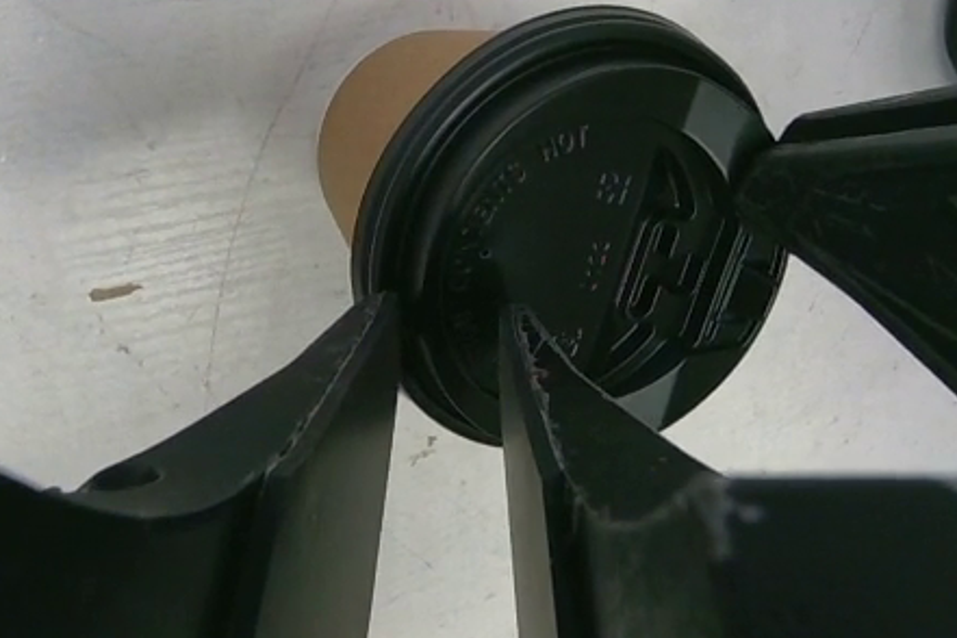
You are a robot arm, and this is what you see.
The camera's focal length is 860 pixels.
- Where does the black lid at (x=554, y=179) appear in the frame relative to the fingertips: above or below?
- Above
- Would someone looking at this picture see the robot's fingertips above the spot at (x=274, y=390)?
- Yes
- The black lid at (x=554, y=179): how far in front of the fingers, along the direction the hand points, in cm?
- About 1.8 centimeters
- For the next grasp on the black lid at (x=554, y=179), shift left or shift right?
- Right
